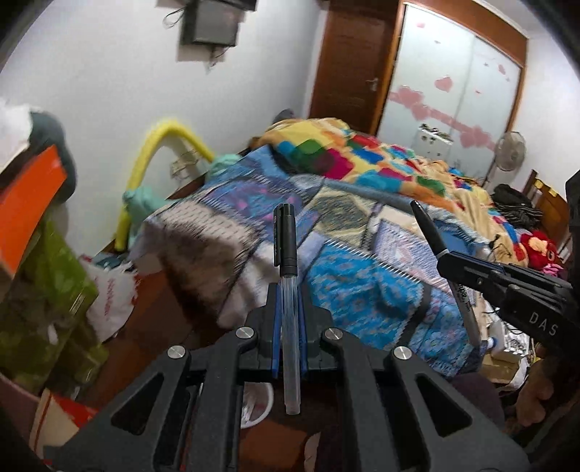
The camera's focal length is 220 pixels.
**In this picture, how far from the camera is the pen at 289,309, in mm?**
108 mm

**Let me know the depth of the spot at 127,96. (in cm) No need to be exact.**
62 cm

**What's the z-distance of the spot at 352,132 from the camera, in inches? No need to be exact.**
45 in

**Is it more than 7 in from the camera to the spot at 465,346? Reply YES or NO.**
YES

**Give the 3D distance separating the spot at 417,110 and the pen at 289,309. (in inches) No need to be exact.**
95 in

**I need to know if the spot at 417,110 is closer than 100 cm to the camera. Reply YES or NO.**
NO

